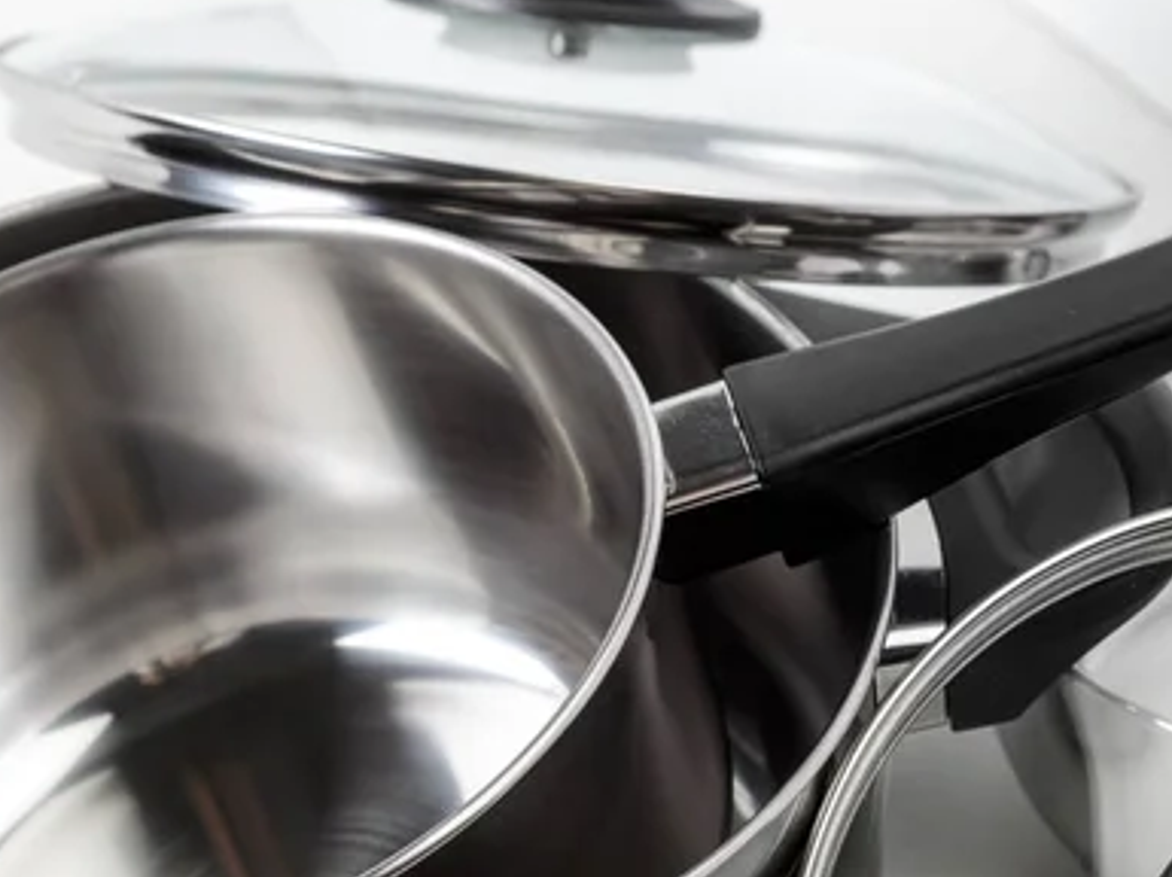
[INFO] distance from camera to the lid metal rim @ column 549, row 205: 0.478m
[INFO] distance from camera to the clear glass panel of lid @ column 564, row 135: 0.499m
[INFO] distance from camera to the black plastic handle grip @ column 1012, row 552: 0.495m
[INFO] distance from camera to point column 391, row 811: 0.548m
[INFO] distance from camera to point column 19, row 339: 0.564m
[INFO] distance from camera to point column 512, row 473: 0.579m
